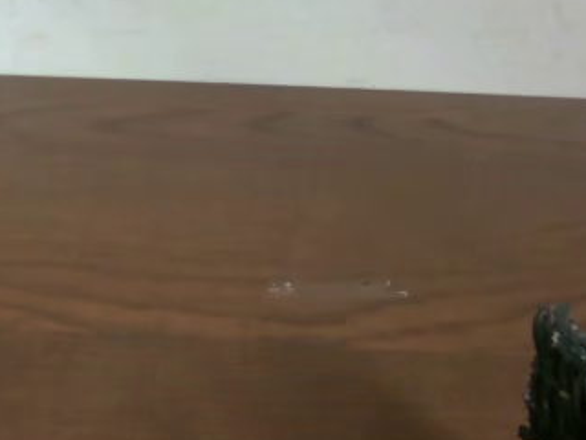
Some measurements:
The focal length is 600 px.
Weighing the spot at pixel (72, 345) against the spot at pixel (54, 261) for camera distance, the nearer is the spot at pixel (72, 345).
The depth of the spot at pixel (400, 253) is 39.7 cm.
Between the spot at pixel (434, 173) and the spot at pixel (374, 283), the lens is nearest to the spot at pixel (374, 283).
The spot at pixel (160, 363) sits 30.8 cm from the camera.
